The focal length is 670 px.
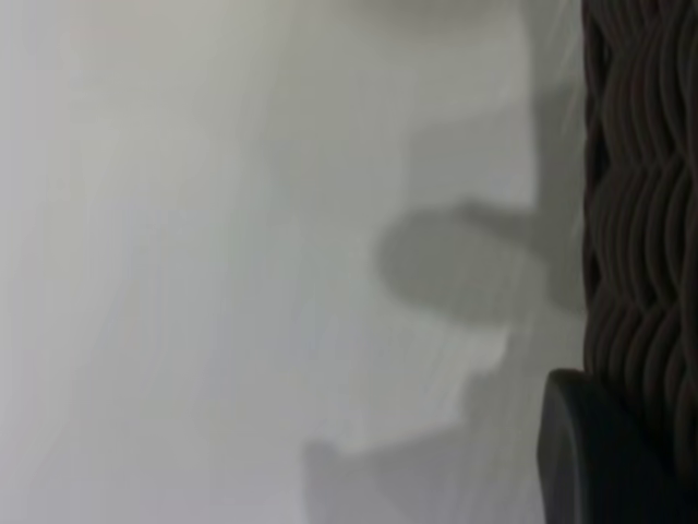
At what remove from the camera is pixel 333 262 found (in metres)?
0.189

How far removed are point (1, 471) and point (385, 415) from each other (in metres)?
0.121

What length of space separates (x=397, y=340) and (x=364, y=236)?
0.030 m

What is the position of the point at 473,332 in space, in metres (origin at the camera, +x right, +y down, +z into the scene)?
(0.032, 0.017, 0.182)

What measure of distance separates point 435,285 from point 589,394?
73mm

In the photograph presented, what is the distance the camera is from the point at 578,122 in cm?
17.4

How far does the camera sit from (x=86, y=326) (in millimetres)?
205

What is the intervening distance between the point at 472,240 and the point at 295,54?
0.239ft

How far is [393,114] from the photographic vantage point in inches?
7.26

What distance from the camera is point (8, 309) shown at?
210mm

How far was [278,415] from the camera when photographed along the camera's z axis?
0.635 feet

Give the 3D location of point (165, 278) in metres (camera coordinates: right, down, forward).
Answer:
(-0.057, 0.003, 0.200)

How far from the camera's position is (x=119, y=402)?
0.665ft

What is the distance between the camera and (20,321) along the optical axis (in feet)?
0.687
